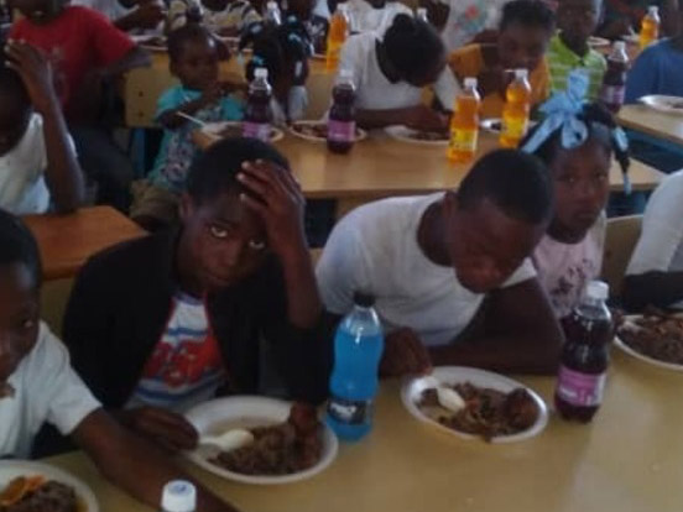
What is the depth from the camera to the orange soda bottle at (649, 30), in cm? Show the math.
Opposite edges: (649, 6), (646, 47)
True span across the line of sight ≈ 22.8 cm
Apparent span = sqrt((649 - 646)^2 + (47 - 6)^2) = 41 px
Focal length ≈ 1130 px
Depth = focal length * true span / apparent span = 1130 * 22.8 / 41 = 628.4 cm
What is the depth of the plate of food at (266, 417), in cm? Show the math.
Opposite edges: (188, 454), (337, 453)
True span across the line of sight ≈ 24.4 cm
Apparent span = sqrt((337 - 188)^2 + (454 - 453)^2) = 149 px
Depth = focal length * true span / apparent span = 1130 * 24.4 / 149 = 185.0 cm
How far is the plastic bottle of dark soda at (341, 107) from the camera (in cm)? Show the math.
Opposite edges: (341, 72), (341, 153)
True span across the line of sight ≈ 27.8 cm
Apparent span = 153 - 72 = 81 px
Depth = focal length * true span / apparent span = 1130 * 27.8 / 81 = 387.8 cm
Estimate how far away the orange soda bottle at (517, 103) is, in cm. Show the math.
Opposite edges: (520, 69), (511, 147)
True span across the line of sight ≈ 28.6 cm
Apparent span = sqrt((520 - 511)^2 + (147 - 69)^2) = 79 px
Depth = focal length * true span / apparent span = 1130 * 28.6 / 79 = 409.1 cm
